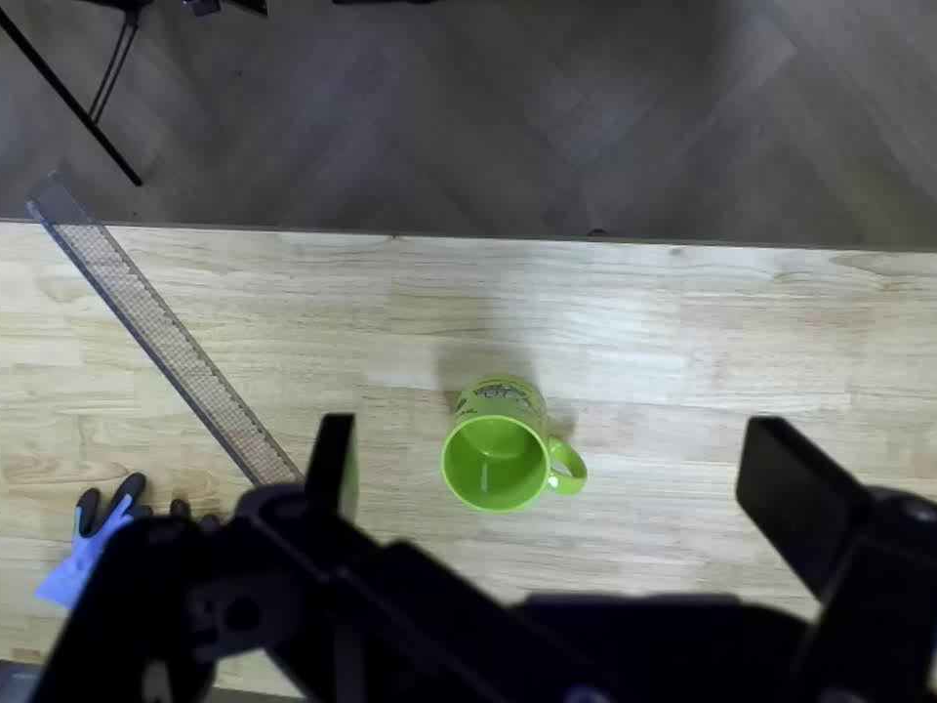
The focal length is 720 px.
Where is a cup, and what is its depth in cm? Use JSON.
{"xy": [504, 455], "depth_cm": 64.6}
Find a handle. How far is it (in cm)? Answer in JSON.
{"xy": [564, 484], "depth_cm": 57.2}
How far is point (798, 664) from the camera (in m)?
0.076
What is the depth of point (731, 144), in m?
1.182
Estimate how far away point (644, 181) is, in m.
1.224
